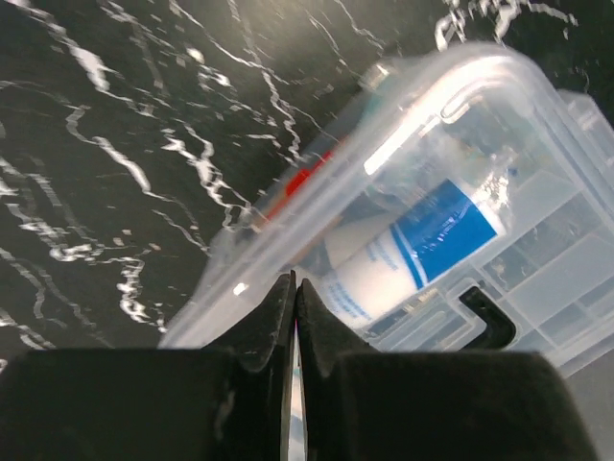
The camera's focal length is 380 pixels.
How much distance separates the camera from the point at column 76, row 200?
About 28 centimeters.
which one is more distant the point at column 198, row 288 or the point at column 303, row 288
The point at column 198, row 288.
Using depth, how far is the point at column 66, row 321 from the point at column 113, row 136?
About 18 centimeters.
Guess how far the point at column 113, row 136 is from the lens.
About 26 centimeters.
